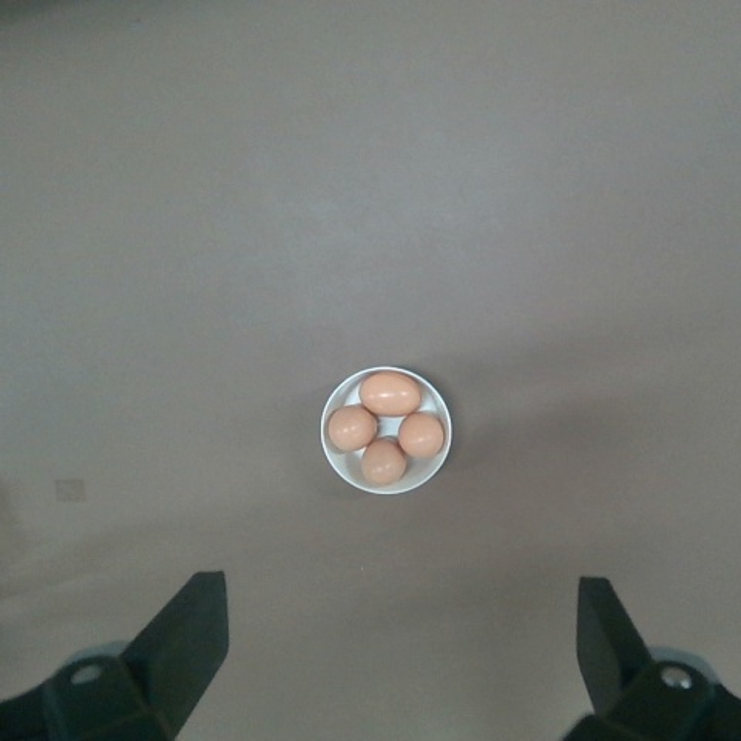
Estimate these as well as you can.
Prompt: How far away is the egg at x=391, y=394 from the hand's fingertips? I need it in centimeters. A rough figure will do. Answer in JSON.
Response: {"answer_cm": 38}

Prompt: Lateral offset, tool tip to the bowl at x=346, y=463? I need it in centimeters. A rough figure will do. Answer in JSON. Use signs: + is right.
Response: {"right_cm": -8}

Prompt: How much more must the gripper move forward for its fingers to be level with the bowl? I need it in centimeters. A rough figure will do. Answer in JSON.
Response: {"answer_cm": 39}

